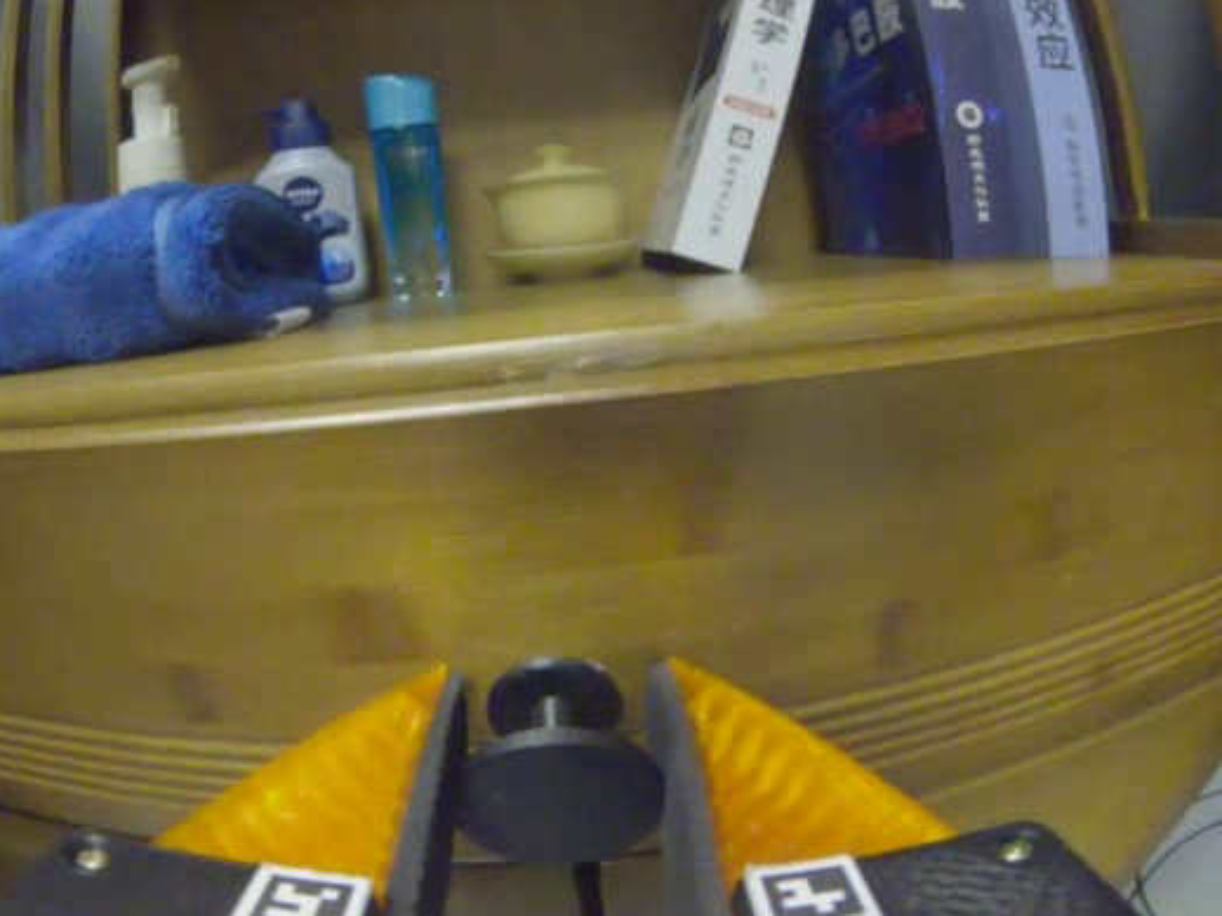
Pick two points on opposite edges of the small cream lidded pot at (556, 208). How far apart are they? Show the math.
Physical size ≈ 6.9 cm
Edge pixels: (494, 219), (625, 206)
Size in pixels = √((625 − 494)² + (219 − 206)²) = 132 px
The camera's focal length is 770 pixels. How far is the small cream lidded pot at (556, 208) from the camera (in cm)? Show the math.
Depth = focal length × physical size / size in pixels = 770 × 6.9 / 132 = 40.2 cm
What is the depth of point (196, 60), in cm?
45.4
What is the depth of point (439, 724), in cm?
11.6
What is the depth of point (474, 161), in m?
0.482
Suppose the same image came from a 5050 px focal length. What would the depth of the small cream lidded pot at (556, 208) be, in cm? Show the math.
Depth = focal length × physical size / size in pixels = 5050 × 6.9 / 132 = 264.0 cm
